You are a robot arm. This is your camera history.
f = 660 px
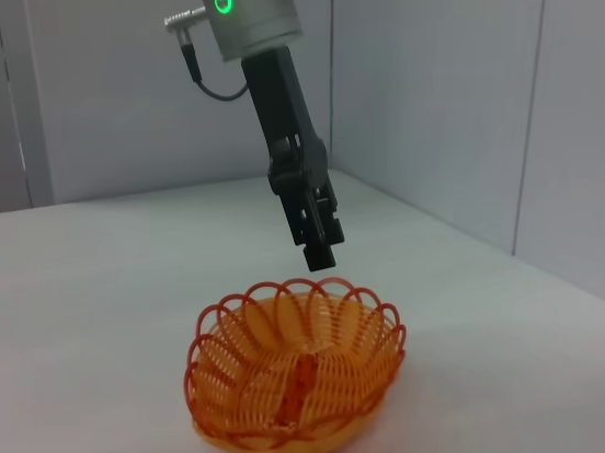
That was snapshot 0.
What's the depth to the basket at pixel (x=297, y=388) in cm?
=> 41.9 centimetres
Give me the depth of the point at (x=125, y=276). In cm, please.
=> 64.0 centimetres
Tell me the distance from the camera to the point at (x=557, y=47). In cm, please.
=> 57.2 centimetres
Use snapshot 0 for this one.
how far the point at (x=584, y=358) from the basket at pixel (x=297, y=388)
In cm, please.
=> 22.0 centimetres
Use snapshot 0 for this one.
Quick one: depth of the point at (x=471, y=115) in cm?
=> 69.0 centimetres
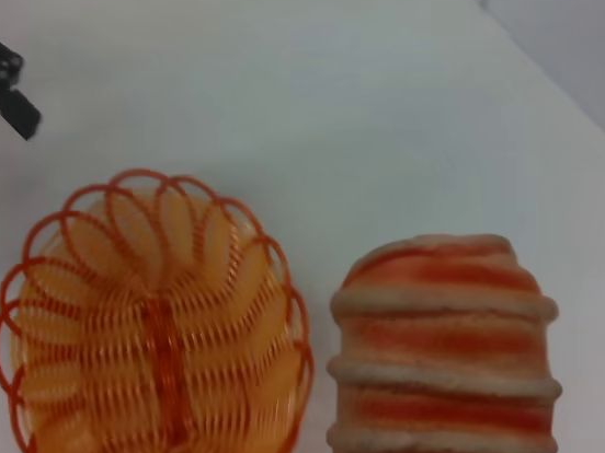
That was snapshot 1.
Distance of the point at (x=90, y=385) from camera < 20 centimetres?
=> Nope
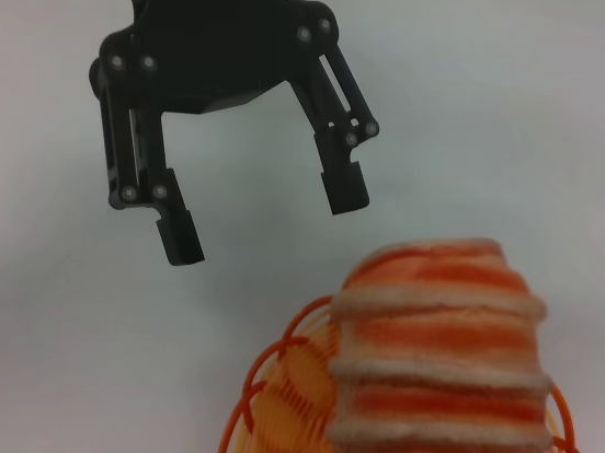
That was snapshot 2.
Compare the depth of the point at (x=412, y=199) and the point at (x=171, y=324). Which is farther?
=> The point at (x=412, y=199)
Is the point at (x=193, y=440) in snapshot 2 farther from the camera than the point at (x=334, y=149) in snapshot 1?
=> Nope
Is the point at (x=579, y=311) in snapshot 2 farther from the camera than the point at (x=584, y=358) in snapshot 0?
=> Nope
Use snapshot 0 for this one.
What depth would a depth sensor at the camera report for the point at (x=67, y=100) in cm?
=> 83.3 centimetres
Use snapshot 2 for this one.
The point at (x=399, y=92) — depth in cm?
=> 41.1 centimetres
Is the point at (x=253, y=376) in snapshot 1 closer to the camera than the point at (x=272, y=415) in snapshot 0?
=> Yep
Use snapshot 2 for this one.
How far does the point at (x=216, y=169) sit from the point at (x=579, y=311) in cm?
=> 20.2 centimetres
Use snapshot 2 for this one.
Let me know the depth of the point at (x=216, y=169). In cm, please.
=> 36.5 centimetres
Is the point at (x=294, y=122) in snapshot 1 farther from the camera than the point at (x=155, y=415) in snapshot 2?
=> Yep
